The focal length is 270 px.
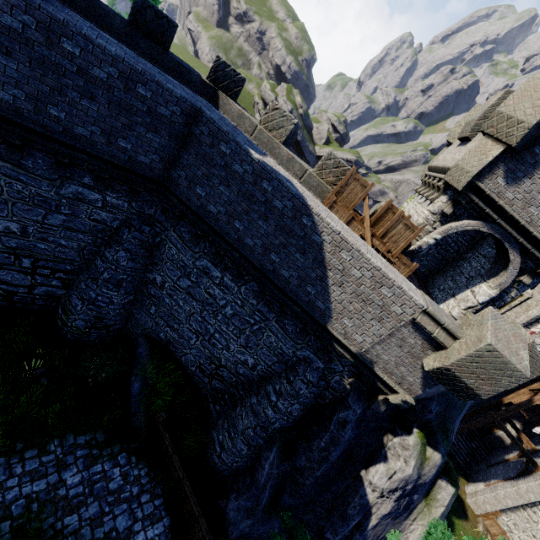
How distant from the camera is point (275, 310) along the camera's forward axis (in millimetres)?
9570

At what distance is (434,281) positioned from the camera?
14.6 m

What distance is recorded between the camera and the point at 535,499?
58.5 ft

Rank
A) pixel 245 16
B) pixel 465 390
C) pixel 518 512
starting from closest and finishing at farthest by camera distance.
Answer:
pixel 465 390
pixel 518 512
pixel 245 16

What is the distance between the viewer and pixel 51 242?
31.1 feet

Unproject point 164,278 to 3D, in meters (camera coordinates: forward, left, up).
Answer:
(10.73, 4.18, -0.35)

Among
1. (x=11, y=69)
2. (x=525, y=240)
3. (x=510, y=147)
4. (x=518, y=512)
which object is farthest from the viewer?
(x=518, y=512)

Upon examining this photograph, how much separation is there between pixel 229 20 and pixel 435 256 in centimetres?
8878

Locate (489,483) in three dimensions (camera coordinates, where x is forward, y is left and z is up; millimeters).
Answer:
(20422, -16625, -16114)

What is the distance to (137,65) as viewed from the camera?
251 inches

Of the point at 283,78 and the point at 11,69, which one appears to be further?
the point at 283,78

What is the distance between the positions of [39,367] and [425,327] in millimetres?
13283

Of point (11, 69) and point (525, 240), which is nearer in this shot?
point (11, 69)

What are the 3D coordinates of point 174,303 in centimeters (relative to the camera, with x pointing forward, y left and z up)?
(1105, 392, -136)

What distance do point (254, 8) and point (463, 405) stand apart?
3765 inches

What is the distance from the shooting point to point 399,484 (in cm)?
961

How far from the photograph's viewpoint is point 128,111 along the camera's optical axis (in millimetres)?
6977

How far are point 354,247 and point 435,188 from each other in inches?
269

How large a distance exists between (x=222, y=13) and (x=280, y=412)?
93.9 m

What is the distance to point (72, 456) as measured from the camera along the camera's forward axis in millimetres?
9023

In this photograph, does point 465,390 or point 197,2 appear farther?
point 197,2

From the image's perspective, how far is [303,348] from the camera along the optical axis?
9781 millimetres

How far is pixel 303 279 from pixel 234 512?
373 inches
